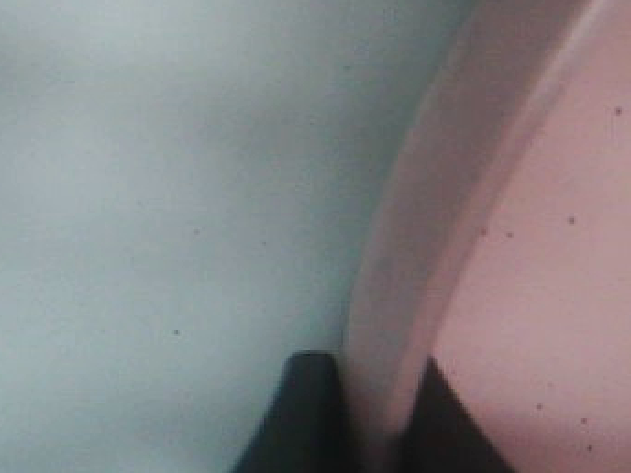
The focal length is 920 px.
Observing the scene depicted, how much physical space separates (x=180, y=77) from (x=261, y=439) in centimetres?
11.3

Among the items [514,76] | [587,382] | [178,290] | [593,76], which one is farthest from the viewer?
[178,290]

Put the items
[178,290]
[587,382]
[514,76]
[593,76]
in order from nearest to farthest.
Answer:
[514,76], [593,76], [587,382], [178,290]

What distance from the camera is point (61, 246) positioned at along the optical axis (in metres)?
0.195

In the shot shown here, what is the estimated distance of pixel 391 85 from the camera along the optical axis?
0.217 metres

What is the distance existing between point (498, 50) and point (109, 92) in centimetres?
11.6

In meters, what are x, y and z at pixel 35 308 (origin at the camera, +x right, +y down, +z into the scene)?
(-0.059, 0.015, 0.198)

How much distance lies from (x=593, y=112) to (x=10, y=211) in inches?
4.73

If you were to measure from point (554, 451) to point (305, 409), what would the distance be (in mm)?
56

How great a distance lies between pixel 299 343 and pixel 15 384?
0.227 ft

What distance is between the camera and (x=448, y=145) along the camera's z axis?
0.090 meters

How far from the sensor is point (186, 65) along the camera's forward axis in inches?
7.50

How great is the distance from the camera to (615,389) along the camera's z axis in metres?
0.141

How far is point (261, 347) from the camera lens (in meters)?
0.232

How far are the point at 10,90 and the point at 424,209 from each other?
4.42 inches

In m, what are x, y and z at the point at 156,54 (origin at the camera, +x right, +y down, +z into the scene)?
(-0.032, -0.037, 0.186)

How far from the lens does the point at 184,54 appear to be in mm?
189

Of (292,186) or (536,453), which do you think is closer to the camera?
(536,453)

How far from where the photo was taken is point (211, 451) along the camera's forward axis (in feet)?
0.783

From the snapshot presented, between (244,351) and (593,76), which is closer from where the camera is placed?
(593,76)

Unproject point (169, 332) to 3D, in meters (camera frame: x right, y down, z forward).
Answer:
(-0.034, 0.022, 0.217)

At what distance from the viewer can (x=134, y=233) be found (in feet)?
0.661

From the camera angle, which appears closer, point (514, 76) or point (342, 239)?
point (514, 76)
